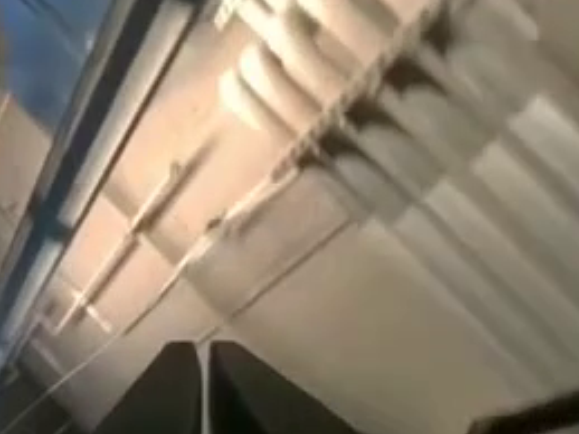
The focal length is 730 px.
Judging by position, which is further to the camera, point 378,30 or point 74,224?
point 74,224

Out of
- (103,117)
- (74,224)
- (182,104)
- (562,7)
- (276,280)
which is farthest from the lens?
(276,280)

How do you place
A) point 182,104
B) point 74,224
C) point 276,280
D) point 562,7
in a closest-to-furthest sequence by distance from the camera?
1. point 562,7
2. point 74,224
3. point 182,104
4. point 276,280

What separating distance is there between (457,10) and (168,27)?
2.162 ft

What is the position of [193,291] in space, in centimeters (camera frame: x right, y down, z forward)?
(-47.4, 36.4, 349.8)

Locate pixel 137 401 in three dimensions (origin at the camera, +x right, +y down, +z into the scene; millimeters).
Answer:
(-17, 21, 80)

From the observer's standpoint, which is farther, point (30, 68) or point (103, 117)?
point (30, 68)

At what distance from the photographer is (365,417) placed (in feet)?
10.863

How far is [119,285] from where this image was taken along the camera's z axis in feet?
12.453

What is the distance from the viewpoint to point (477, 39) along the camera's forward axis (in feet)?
5.836

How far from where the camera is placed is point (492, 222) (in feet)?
6.231

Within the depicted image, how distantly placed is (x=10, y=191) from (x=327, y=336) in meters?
1.907

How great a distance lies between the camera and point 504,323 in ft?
6.581

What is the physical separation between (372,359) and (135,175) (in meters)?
1.301

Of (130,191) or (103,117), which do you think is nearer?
(103,117)

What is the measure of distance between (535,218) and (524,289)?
7.97 inches

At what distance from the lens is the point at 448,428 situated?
120.28 inches

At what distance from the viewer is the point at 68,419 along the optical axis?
15.450 ft

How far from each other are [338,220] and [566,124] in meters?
1.207

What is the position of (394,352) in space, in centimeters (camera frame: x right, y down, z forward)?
(40.1, 54.1, 300.8)

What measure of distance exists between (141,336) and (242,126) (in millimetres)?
1667

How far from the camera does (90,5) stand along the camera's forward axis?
6.939 feet

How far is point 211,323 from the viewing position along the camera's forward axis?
139.60 inches
